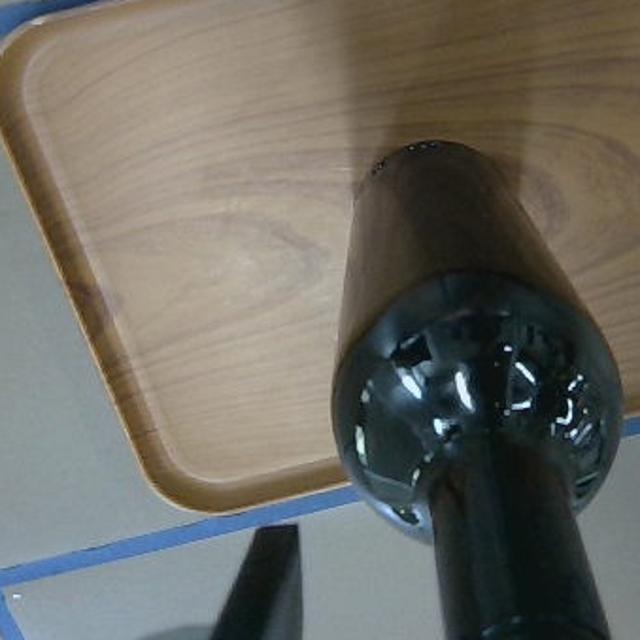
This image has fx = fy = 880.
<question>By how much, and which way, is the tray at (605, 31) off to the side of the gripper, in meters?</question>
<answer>right: 0.056 m</answer>
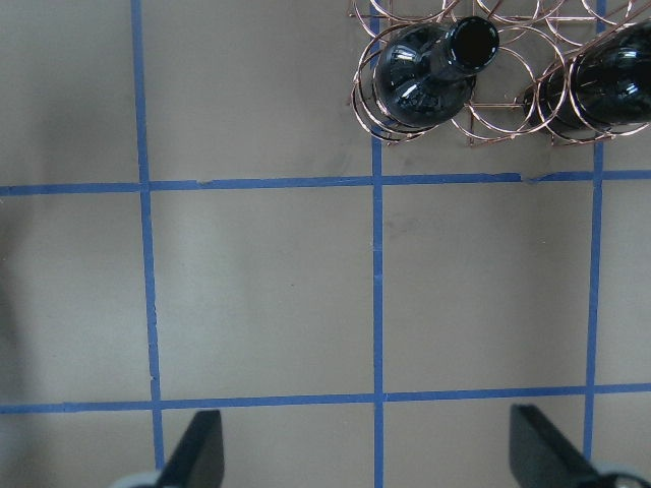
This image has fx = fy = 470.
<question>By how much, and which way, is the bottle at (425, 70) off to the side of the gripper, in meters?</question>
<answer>right: 0.051 m</answer>
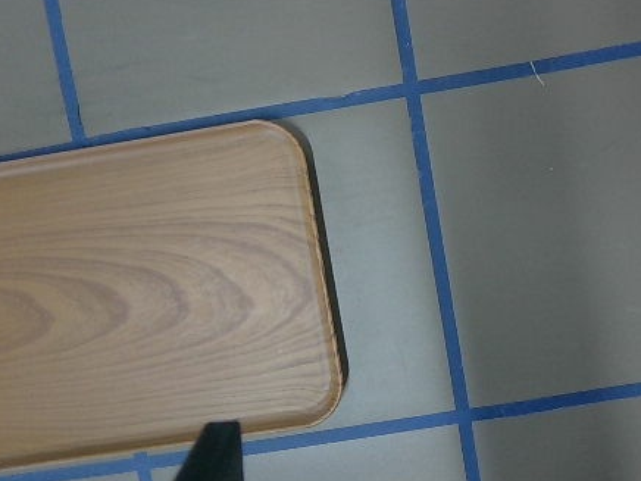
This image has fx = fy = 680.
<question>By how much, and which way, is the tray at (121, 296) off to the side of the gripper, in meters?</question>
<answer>left: 0.213 m</answer>
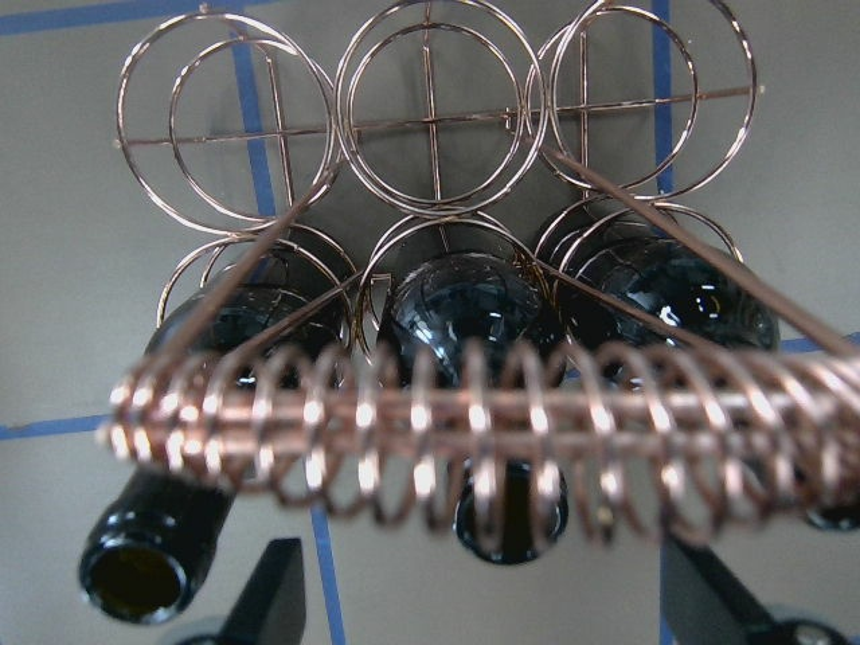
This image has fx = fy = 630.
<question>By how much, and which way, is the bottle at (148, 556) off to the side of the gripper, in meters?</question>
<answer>left: 0.075 m</answer>
